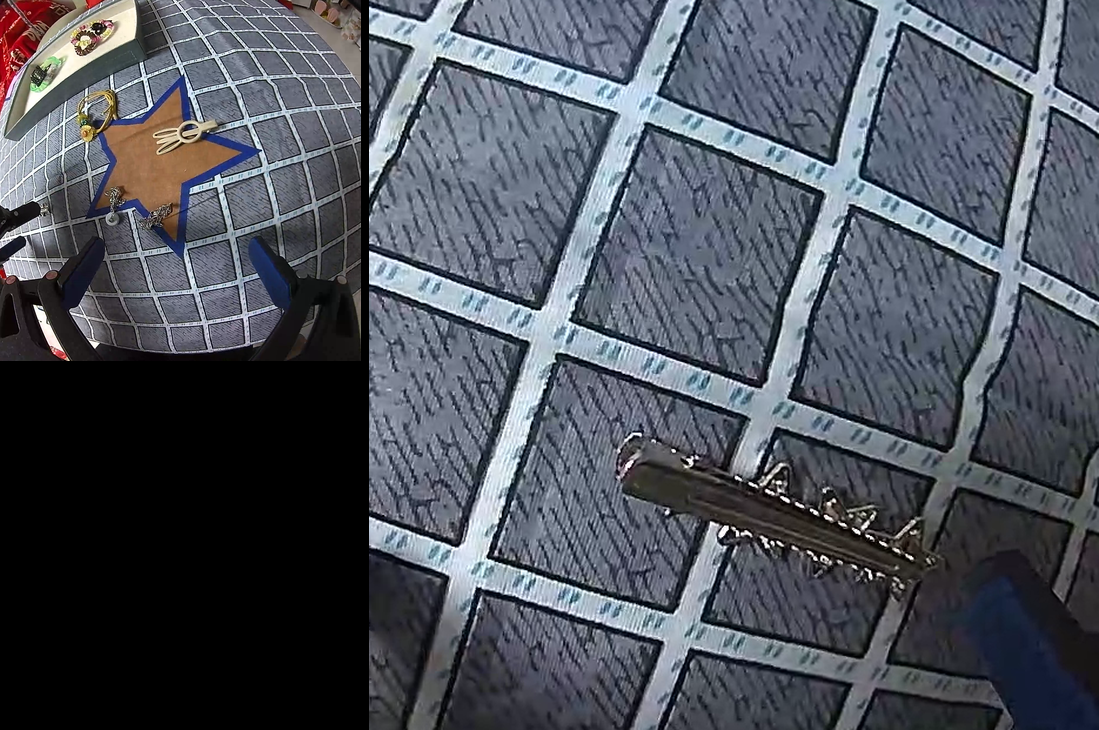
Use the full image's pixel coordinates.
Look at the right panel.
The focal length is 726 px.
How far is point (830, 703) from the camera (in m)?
0.138
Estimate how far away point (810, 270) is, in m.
0.138
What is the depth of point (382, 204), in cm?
12.6
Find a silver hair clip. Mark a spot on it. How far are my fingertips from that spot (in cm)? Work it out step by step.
Where the fingertips would meet: pixel (659, 532), depth ~ 13.1 cm
Silver hair clip: pixel (779, 526), depth ~ 13.6 cm
Ahead = object depth - fingertip depth = 13.6 - 13.1 = 0.5 cm
Right of the fingertips ~ 2.3 cm
Down from the fingertips ~ 0.0 cm
Distance = sqrt(ahead**2 + right**2 + down**2) = sqrt(0.5**2 + 2.3**2 + 0.0**2) = 2.4 cm
